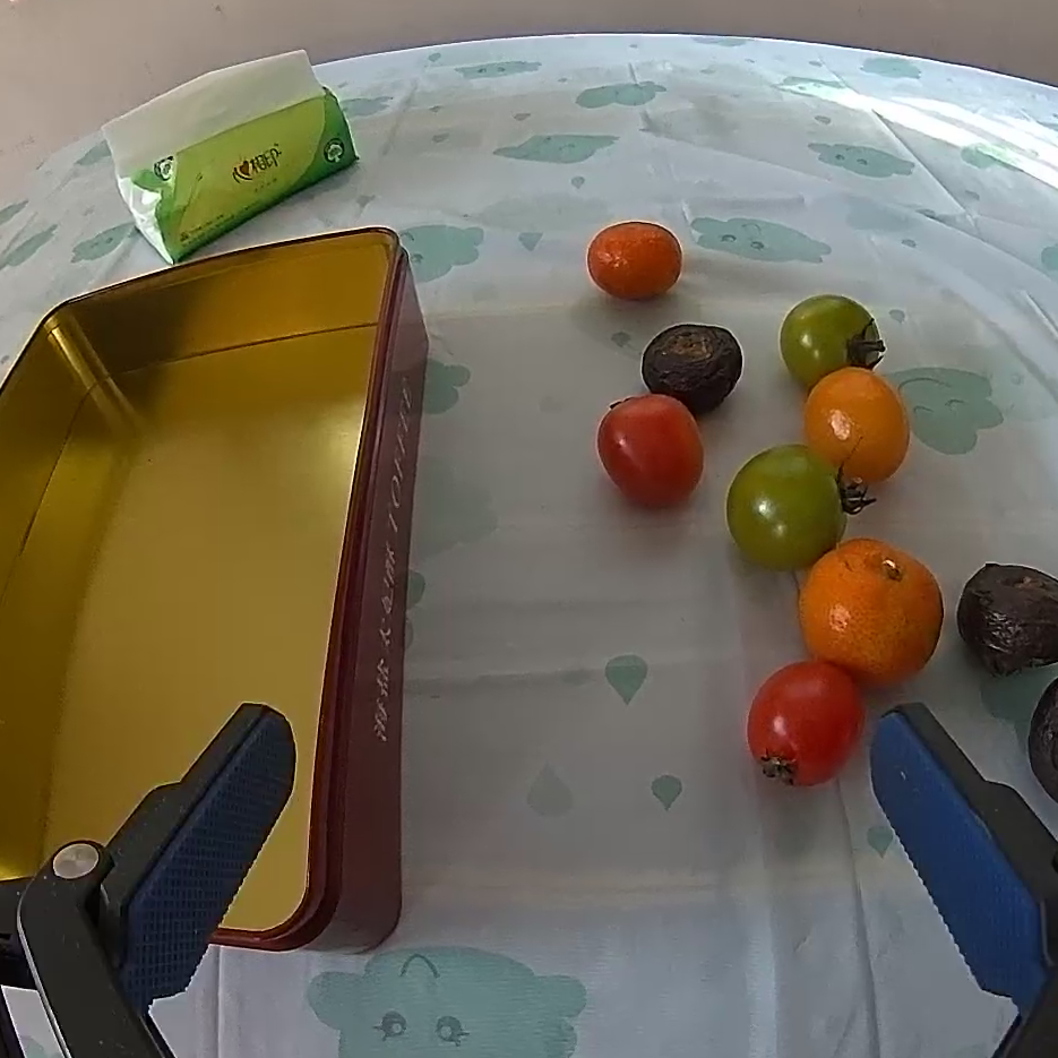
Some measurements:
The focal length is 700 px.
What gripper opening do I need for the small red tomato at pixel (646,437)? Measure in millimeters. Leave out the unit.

31

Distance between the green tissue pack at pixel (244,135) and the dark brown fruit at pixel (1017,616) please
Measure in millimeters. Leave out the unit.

422

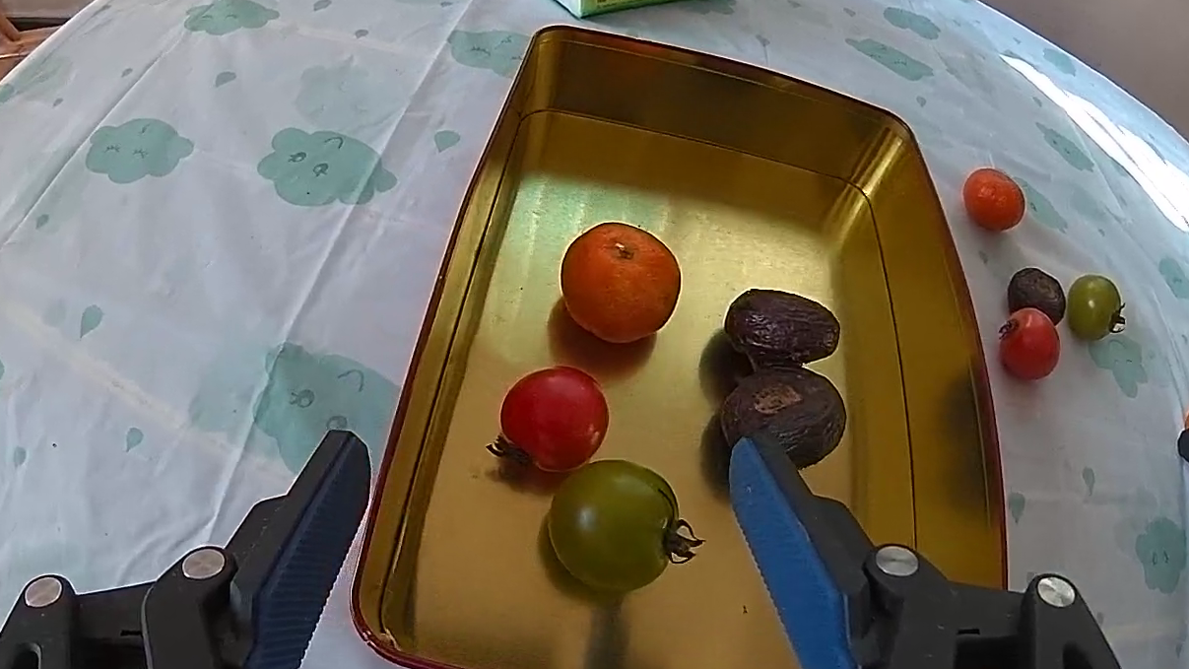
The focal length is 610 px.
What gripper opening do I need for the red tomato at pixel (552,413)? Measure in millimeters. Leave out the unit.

31

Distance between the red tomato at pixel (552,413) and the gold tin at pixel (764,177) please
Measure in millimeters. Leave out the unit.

169

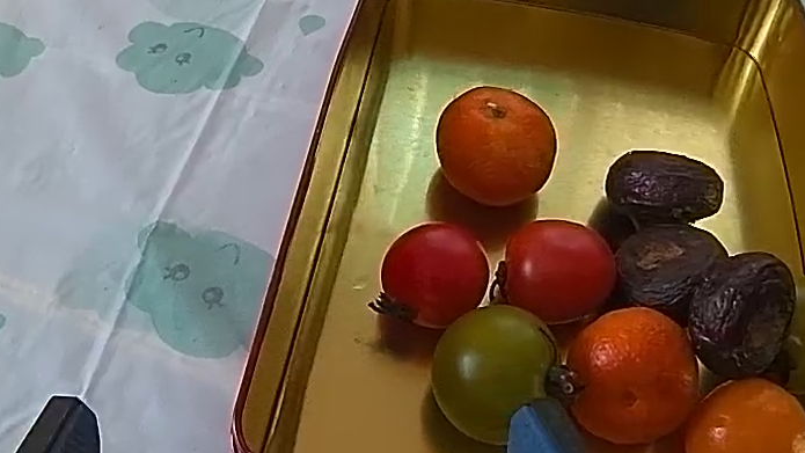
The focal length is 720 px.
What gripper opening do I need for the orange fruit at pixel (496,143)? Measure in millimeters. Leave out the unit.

40

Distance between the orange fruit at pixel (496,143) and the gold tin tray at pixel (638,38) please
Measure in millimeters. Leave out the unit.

126

